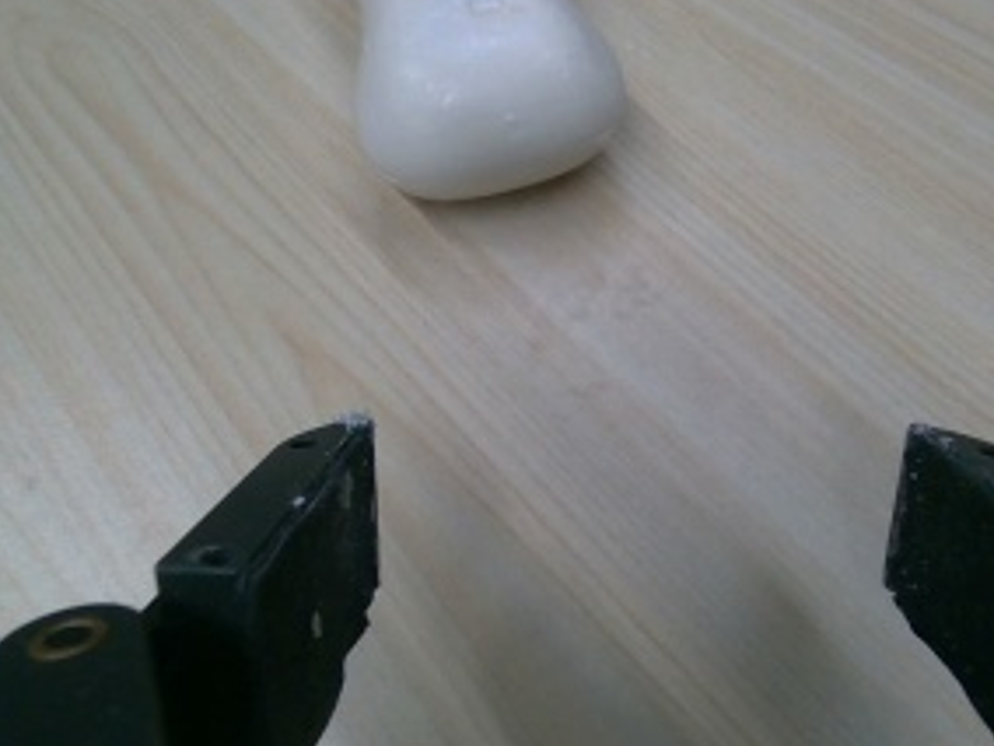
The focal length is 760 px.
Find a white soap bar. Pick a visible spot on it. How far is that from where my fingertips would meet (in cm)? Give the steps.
Where the fingertips would meet: pixel (619, 453), depth ≈ 11.2 cm
White soap bar: pixel (491, 75), depth ≈ 13.4 cm
Ahead = object depth − fingertip depth = 13.4 − 11.2 = 2.2 cm
Right of the fingertips ≈ -2.1 cm
Down from the fingertips ≈ -6.5 cm
Total distance = √(ahead² + right² + down²) = √(2.2² + (-2.1)² + (-6.5)²) = 7.2 cm
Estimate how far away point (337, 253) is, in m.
0.154
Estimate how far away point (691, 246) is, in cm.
15.3
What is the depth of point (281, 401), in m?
0.142
